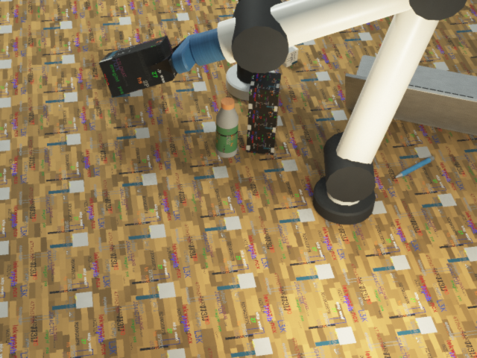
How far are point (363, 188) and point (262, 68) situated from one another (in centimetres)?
38.0

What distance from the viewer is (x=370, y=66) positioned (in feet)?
7.498

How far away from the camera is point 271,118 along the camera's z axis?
77.19 inches

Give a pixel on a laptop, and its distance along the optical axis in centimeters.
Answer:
(427,101), 198.0 centimeters

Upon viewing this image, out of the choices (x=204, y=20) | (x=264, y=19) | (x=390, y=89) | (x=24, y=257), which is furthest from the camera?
(x=204, y=20)

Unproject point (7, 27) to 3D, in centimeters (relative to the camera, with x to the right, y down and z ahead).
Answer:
(-63.5, -41.4, 238.1)

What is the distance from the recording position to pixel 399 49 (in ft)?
5.245

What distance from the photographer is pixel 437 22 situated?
5.144 ft

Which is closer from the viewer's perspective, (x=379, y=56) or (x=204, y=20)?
(x=379, y=56)

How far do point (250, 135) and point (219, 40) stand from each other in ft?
1.450

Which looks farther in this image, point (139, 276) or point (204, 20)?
point (204, 20)

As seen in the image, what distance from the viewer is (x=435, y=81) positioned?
2.247 meters

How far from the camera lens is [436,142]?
6.852ft

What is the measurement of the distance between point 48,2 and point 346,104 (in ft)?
3.072

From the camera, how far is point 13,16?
7.956ft

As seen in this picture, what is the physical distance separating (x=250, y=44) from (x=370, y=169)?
1.347 feet

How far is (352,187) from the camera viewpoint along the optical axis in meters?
1.814

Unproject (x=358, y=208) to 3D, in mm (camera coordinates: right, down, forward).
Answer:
(259, 63, 1868)

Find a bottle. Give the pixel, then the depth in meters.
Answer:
(226, 129), 1.964 meters
